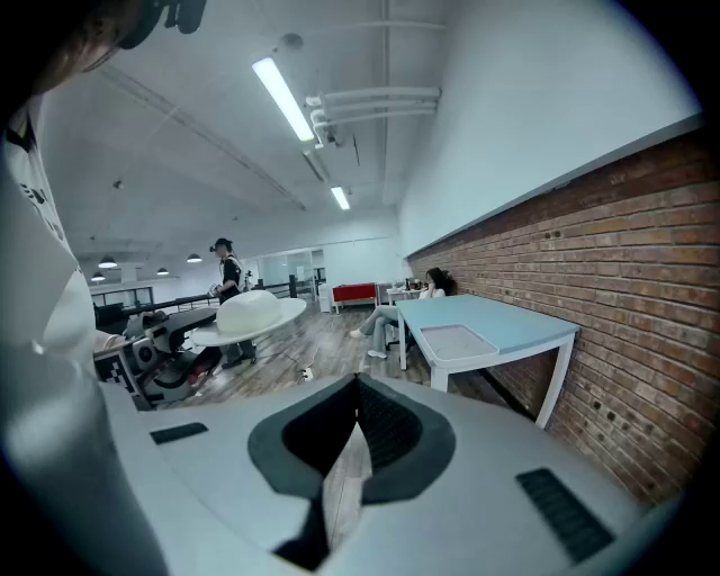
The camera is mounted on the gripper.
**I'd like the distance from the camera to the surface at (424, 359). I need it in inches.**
~74 inches

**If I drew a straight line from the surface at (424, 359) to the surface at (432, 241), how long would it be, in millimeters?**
~1597 millimeters

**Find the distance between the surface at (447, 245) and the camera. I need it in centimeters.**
~209 centimeters

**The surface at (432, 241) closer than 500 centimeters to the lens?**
Yes

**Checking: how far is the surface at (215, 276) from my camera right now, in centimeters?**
~467 centimeters

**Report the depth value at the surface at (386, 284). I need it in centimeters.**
~479 centimeters

